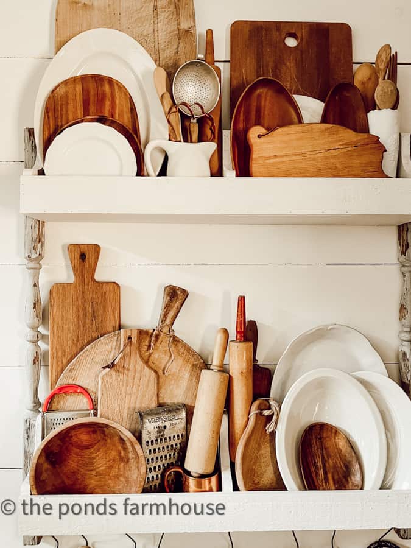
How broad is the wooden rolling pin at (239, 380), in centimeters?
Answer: 5.0 cm or so.
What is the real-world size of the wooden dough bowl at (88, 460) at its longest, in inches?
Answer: About 9.7 in.
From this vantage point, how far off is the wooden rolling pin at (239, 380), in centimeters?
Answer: 183.5 cm from the camera.
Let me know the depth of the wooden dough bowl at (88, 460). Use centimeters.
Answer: It's roughly 178.3 cm from the lens.
